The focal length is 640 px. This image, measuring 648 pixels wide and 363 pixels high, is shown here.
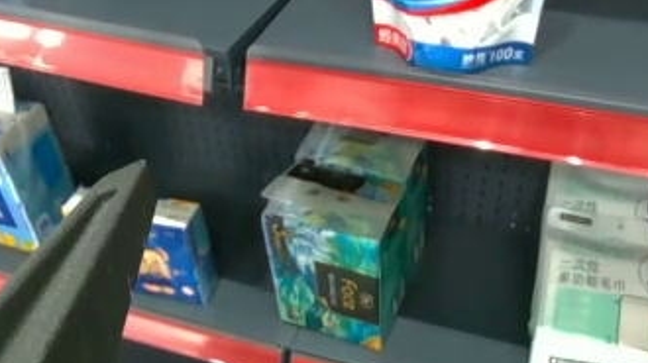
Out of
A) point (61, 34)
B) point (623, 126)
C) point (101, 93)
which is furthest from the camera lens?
point (101, 93)

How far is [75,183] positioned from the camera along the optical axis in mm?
913

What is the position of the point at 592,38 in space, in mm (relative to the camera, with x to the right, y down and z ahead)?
(206, -110, 491)

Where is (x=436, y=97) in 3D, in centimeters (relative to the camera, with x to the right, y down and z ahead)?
(7.9, -5.8, 45.2)

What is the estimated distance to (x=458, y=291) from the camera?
0.772 meters

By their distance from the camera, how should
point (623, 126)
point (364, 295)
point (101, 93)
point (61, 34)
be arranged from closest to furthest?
point (623, 126) → point (61, 34) → point (364, 295) → point (101, 93)

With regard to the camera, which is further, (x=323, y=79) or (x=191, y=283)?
(x=191, y=283)

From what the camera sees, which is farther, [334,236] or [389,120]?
[334,236]

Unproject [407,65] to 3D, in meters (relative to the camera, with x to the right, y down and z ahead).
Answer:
(0.060, -0.083, 0.467)

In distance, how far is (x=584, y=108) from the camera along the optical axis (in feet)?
1.393

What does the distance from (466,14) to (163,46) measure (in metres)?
0.224

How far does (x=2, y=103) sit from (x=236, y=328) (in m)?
0.377

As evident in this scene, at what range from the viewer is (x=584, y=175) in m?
0.744

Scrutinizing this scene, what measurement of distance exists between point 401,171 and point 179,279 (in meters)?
0.279

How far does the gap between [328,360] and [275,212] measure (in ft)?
0.614

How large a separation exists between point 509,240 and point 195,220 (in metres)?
0.402

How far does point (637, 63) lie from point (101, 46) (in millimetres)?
403

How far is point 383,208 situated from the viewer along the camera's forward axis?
0.634m

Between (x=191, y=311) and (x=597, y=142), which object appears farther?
(x=191, y=311)

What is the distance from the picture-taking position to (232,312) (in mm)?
752

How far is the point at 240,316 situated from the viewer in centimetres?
74.7

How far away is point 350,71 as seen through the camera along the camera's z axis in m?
0.468

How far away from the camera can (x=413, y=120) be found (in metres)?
0.459
